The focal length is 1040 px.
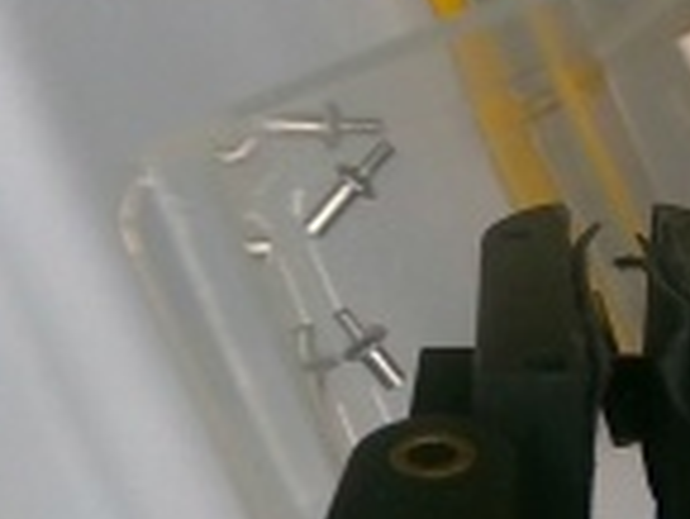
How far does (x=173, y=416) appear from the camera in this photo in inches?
16.15

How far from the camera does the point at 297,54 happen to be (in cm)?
40.9

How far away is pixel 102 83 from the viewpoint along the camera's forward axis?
40.9 cm

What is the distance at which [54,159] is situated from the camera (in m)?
0.409
